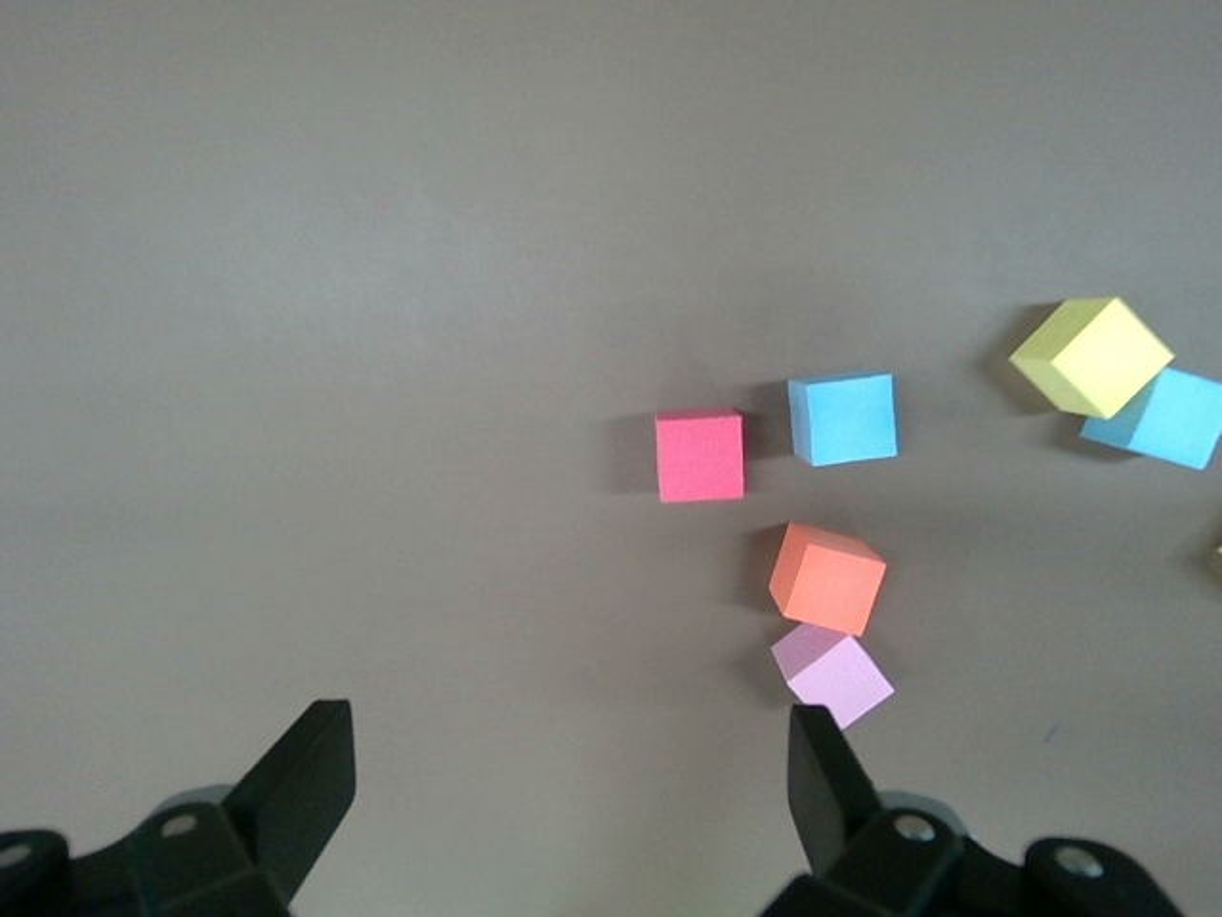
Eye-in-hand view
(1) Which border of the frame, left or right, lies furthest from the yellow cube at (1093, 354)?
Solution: Left.
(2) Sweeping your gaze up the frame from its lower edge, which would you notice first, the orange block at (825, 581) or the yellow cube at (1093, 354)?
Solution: The orange block.
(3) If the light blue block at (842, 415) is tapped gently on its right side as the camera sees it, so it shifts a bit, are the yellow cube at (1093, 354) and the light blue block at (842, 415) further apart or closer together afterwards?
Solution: Further apart.
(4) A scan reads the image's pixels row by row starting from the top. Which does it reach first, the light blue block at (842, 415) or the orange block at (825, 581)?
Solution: The light blue block.
